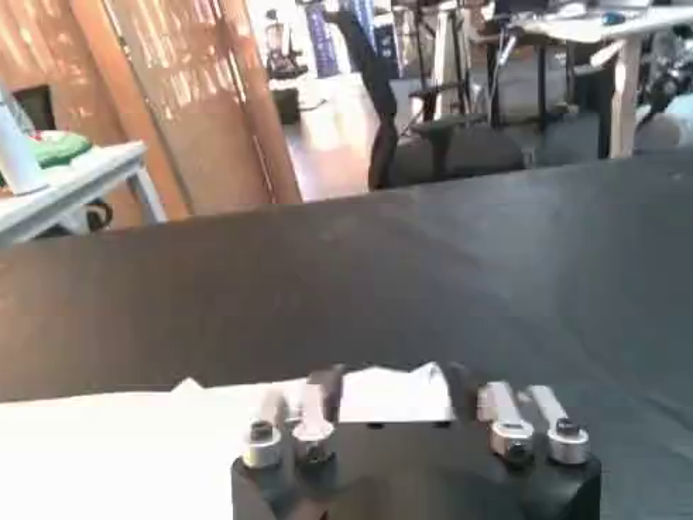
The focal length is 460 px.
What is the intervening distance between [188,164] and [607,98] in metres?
2.025

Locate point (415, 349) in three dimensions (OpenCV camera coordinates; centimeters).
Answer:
(4.5, 5.8, 29.4)

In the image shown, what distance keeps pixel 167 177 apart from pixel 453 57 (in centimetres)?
145.2

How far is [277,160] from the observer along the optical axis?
7.611 ft

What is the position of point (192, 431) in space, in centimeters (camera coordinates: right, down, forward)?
(-8.8, 9.9, 26.9)

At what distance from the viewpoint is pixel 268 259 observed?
458 millimetres

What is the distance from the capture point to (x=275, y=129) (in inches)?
84.34

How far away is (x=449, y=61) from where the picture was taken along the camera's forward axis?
2.126 meters

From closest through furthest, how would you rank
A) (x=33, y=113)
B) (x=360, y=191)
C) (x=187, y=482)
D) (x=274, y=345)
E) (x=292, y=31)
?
(x=187, y=482) < (x=274, y=345) < (x=33, y=113) < (x=360, y=191) < (x=292, y=31)

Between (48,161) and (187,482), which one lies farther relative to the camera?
(48,161)

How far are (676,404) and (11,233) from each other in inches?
38.82

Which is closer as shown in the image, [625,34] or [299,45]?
[625,34]

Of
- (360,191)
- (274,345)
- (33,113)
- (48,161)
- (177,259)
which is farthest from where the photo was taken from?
(360,191)

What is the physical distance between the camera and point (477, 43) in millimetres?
2135

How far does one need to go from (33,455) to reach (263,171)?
2.423 m

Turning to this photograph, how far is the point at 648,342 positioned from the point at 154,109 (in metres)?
2.216

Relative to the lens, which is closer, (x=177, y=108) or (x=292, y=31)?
(x=177, y=108)

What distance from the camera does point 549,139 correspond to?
2.965 metres

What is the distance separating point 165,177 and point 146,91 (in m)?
0.387

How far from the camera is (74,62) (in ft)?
7.506

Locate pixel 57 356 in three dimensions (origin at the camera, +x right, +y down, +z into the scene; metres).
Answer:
(-0.235, 0.079, 0.387)

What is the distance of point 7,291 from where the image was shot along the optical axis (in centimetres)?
52.8

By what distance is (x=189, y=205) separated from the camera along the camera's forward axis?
2.282m
